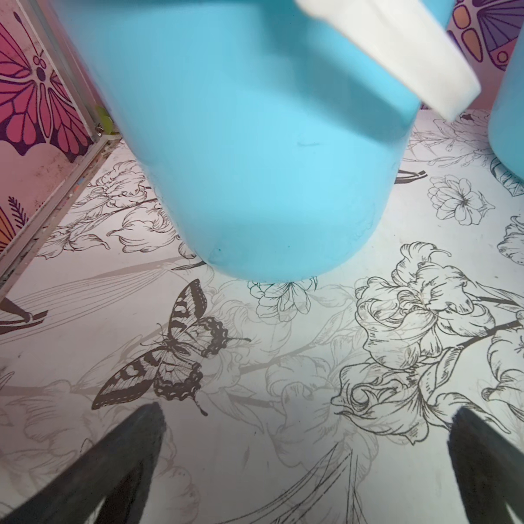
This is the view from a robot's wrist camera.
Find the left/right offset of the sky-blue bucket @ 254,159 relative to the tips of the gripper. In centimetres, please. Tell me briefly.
2.1 cm left, approximately.
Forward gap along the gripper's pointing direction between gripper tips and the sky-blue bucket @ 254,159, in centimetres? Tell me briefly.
6.1 cm more.
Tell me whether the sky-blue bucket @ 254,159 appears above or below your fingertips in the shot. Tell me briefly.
In the shot, the sky-blue bucket @ 254,159 is above the fingertips.
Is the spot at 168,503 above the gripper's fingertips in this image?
No.
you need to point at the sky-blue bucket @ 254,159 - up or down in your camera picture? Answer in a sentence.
Head up to aim at the sky-blue bucket @ 254,159.
